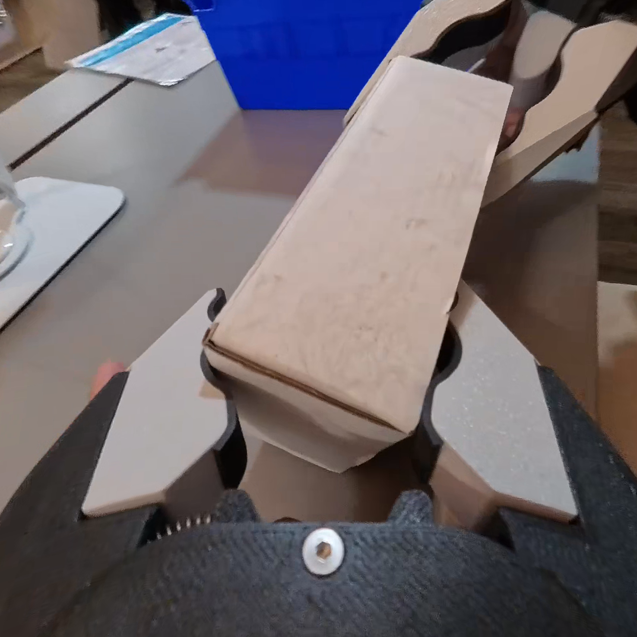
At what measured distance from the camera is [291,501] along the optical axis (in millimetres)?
166

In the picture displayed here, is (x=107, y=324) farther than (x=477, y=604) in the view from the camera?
Yes

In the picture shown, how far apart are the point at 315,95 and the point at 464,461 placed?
1.276ft

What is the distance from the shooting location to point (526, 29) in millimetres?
171

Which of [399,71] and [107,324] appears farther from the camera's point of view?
[107,324]

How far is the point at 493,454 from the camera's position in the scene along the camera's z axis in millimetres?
67

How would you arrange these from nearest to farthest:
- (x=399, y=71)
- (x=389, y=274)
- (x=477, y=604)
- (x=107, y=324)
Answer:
(x=477, y=604) < (x=389, y=274) < (x=399, y=71) < (x=107, y=324)

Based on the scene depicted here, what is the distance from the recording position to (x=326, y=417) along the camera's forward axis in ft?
0.289

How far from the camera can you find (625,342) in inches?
10.06

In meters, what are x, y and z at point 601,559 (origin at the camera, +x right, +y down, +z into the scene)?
(0.043, 0.037, 0.052)

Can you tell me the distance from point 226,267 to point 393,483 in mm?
184

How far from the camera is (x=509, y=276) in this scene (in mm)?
212

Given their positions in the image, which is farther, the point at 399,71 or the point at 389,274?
the point at 399,71

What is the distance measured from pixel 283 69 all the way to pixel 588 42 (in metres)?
0.282

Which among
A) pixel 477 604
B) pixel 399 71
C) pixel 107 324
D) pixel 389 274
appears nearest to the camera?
pixel 477 604

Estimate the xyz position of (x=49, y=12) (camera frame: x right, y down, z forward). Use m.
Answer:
(-0.189, -0.216, 0.249)

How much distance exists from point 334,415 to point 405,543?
35 mm

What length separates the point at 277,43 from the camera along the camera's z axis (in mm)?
321

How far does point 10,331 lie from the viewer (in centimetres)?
26.6

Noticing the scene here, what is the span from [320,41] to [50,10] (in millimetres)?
202

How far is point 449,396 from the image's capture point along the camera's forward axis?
8.0cm

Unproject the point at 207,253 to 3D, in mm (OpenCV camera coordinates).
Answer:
(-86, -51, 274)

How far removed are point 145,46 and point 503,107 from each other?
0.687 m
